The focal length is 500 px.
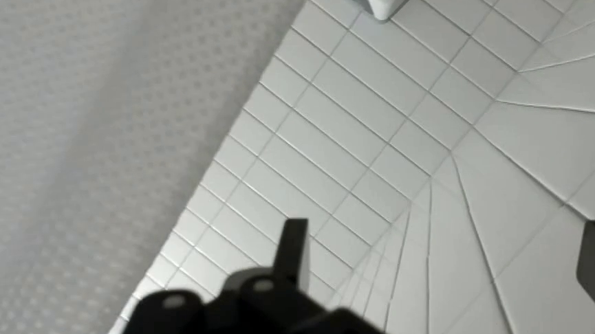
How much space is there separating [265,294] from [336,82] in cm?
106.1

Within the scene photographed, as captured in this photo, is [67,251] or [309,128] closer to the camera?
[67,251]

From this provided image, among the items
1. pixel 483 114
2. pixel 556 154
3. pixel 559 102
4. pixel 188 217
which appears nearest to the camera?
pixel 556 154

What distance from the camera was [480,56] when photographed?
3.432ft

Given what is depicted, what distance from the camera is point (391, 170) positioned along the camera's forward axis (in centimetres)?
112.1

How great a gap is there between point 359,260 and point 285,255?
3.482 ft

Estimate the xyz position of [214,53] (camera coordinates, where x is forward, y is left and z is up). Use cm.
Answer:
(24.4, 3.8, 5.3)

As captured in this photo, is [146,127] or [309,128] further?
[309,128]

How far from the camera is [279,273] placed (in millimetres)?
123

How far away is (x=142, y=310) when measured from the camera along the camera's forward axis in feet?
0.353

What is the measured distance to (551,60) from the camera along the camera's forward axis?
76.2 centimetres

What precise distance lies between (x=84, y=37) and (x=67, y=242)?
0.128 metres

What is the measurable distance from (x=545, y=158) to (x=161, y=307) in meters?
0.419

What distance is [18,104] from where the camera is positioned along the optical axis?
1.086 feet

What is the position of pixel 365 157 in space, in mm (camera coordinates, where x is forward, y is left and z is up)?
(1139, -155, 23)

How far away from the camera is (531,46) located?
1.011 m

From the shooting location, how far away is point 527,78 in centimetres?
84.4

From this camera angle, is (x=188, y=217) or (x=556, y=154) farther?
(x=188, y=217)

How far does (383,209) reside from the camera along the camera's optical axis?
1134mm

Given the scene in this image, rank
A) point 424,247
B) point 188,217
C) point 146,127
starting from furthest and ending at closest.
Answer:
1. point 188,217
2. point 424,247
3. point 146,127

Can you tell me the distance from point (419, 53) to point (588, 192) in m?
0.825

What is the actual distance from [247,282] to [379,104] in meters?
1.037

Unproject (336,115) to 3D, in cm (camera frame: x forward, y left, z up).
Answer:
(115.2, -8.9, 11.8)
